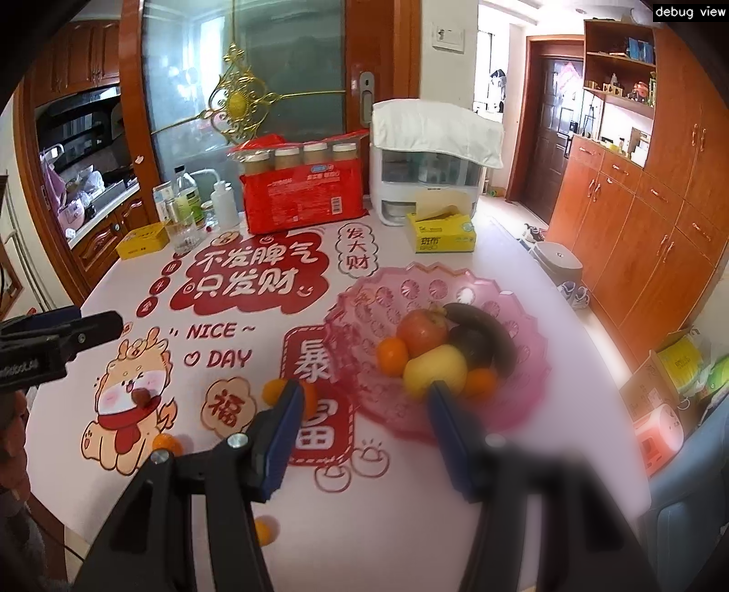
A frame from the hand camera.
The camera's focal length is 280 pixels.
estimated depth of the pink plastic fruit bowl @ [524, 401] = 253 millimetres
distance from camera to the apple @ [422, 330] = 331 millimetres
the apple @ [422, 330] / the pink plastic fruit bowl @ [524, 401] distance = 148 millimetres
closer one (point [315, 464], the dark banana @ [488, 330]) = point [315, 464]
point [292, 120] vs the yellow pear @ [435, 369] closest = the yellow pear @ [435, 369]
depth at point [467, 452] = 69 millimetres
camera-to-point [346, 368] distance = 294 millimetres
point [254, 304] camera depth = 446 millimetres
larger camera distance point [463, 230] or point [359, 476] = point [463, 230]
